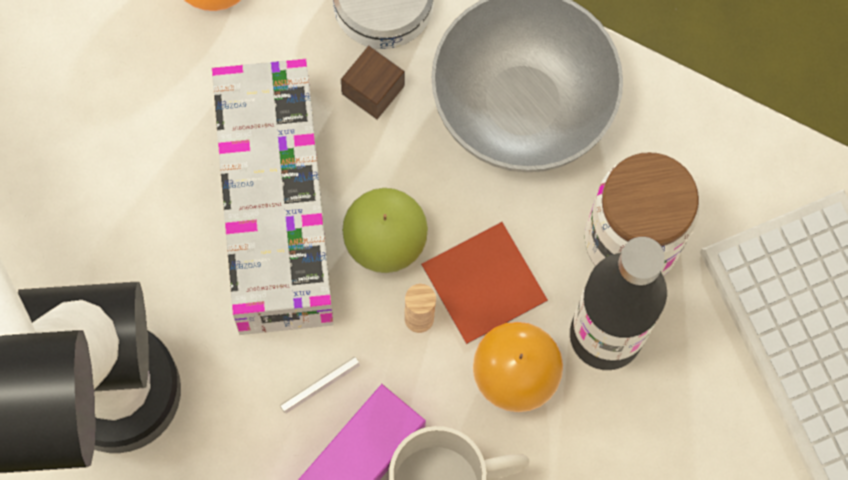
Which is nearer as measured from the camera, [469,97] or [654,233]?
[654,233]

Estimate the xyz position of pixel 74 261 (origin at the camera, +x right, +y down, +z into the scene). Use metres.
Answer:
(-0.284, 0.017, 1.561)

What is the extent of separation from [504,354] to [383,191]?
164mm

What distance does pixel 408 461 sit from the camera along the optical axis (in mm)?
1517

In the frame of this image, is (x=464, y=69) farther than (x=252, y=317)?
Yes

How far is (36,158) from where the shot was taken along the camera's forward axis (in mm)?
1585

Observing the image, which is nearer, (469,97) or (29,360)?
(29,360)

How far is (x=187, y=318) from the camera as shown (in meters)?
1.550

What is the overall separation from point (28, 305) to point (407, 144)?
1.290 ft

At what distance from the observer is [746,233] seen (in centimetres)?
156.3

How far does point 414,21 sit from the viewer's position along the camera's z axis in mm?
1588

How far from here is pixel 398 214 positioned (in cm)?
151.2

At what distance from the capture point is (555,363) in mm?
1490

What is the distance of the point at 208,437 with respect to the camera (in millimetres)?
1523

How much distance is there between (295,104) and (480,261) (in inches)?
7.76

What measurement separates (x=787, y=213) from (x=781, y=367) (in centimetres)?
13.0

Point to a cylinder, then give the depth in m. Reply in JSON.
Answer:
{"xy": [419, 308], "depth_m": 1.488}

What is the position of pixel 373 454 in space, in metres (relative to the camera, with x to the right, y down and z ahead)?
(-0.039, 0.166, 1.491)
